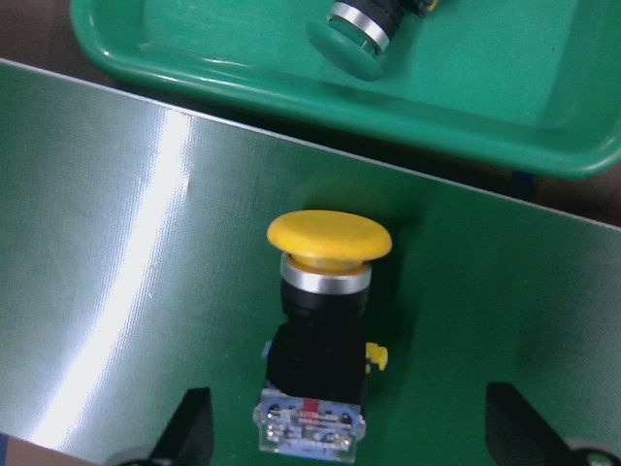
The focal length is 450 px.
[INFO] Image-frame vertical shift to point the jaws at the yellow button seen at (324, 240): up
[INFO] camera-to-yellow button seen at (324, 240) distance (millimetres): 131
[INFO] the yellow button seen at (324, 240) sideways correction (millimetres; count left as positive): +8
